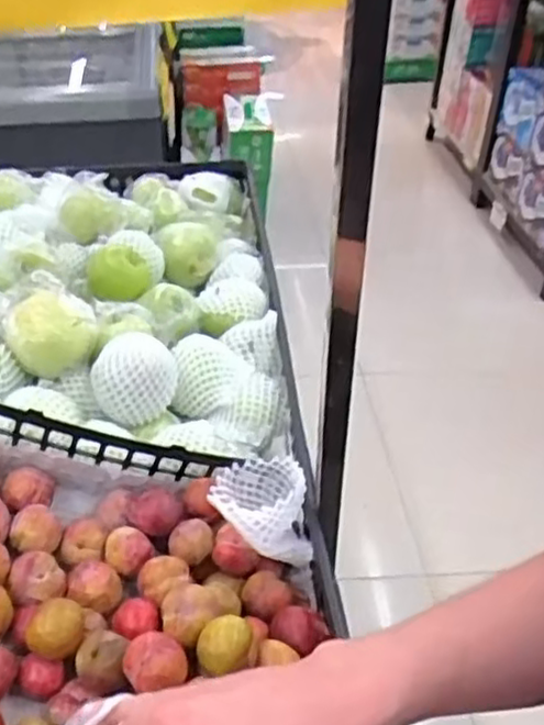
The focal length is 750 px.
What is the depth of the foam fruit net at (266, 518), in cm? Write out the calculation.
Edge pixels: (284, 455), (284, 564)
True size ≈ 9.6 cm
Size in the image = 564 − 455 = 109 px
Depth = focal length × true size ÷ size in the image = 750 × 9.6 ÷ 109 = 66.1 cm
